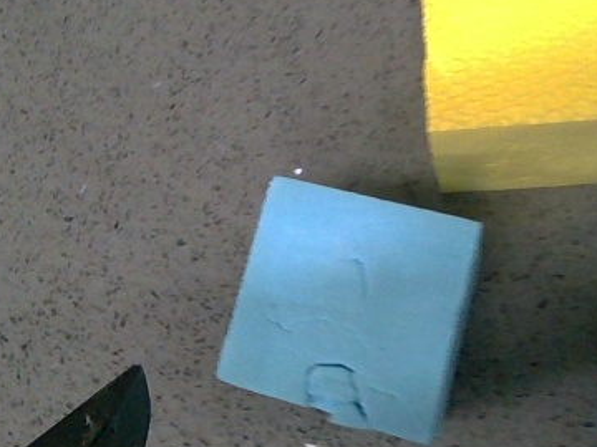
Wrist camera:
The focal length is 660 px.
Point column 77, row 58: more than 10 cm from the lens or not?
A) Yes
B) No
A)
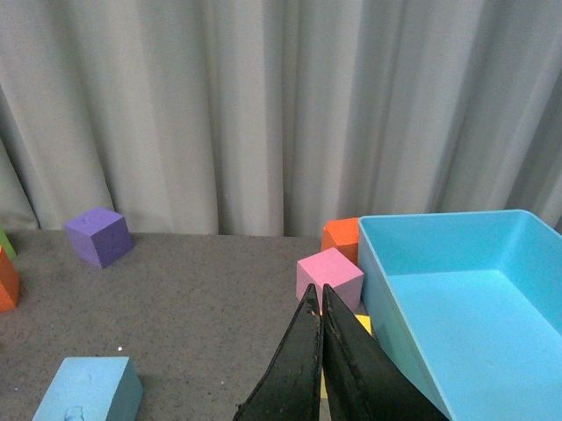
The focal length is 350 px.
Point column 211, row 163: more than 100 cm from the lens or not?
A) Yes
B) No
B)
